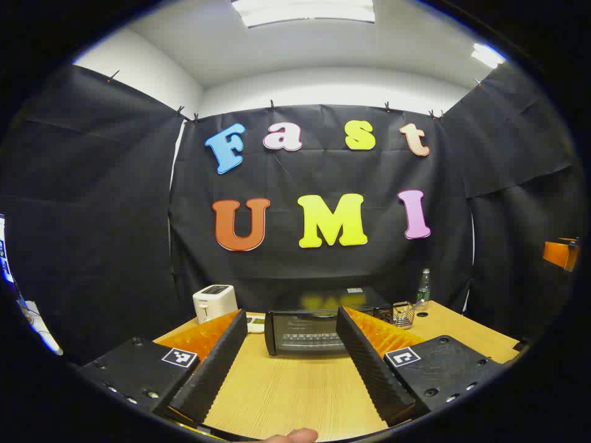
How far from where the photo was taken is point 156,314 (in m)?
0.668

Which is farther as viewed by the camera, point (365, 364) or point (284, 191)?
point (284, 191)

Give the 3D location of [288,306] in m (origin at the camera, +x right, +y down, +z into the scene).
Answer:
(-0.018, 0.243, 0.453)

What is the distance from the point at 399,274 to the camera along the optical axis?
0.811 m

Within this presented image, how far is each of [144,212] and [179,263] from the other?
13.70 inches

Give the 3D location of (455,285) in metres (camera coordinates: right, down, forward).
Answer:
(0.870, 0.386, 0.743)

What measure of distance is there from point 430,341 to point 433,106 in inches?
73.44

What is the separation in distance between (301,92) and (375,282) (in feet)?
4.915

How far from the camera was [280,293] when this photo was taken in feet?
2.765

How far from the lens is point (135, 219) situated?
67.4cm

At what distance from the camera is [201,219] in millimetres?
911

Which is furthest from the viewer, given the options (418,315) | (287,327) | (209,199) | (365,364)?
(209,199)

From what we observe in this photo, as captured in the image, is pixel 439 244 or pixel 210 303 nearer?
pixel 210 303

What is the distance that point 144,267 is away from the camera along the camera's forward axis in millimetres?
685

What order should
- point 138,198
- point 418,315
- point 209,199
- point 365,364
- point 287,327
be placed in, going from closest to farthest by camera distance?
point 365,364 → point 287,327 → point 418,315 → point 138,198 → point 209,199

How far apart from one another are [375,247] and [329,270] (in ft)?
0.799

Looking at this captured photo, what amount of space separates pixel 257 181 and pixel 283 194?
154mm

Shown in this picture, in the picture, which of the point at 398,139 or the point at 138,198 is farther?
the point at 398,139

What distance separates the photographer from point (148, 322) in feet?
1.988

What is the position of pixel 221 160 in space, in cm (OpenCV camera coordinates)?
(-39.9, -37.7, 96.2)

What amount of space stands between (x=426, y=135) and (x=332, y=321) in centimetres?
131.2

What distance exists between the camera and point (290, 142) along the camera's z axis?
976 millimetres

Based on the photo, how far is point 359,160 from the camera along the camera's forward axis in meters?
0.954
